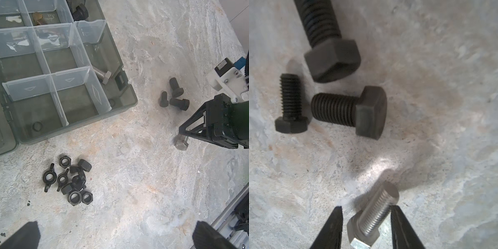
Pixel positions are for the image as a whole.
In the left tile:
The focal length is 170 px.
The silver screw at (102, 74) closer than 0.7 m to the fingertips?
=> yes
